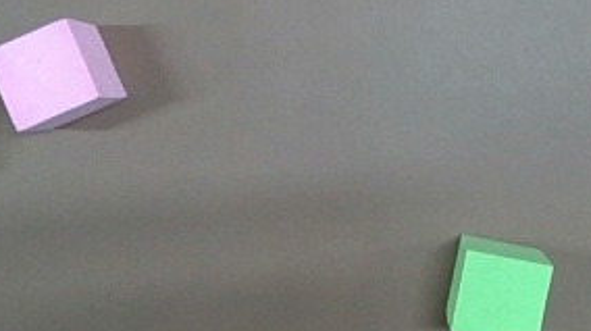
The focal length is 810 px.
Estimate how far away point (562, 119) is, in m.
0.601
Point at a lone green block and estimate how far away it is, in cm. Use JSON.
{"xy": [500, 292], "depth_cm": 54.4}
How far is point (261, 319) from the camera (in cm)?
60.9
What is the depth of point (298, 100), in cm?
60.4
